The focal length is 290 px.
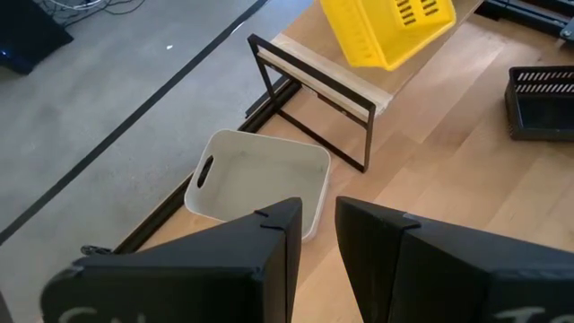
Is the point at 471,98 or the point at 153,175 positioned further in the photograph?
the point at 153,175

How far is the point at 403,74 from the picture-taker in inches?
14.55

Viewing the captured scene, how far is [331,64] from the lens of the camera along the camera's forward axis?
0.40 metres

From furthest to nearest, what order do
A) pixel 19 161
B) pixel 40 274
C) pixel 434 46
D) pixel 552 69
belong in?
pixel 19 161 → pixel 40 274 → pixel 552 69 → pixel 434 46

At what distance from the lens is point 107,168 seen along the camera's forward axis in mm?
1539

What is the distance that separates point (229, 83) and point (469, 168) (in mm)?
1500

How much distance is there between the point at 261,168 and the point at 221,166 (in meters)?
0.07

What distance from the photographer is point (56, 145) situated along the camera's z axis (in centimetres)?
170.4

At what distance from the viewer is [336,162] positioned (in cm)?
50.9

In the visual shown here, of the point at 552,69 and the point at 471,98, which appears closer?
the point at 552,69

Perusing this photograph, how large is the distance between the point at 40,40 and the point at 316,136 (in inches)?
104.95

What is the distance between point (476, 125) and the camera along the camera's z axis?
19.17 inches

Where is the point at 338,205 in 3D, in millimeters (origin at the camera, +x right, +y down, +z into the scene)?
(18, 15, 109)

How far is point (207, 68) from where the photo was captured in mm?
1818

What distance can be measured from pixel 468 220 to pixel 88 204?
163.7 centimetres

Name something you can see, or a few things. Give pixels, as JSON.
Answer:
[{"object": "shelf", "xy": [357, 88]}]

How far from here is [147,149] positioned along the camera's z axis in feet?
5.10

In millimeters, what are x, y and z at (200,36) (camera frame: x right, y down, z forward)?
(-618, -893, 2008)
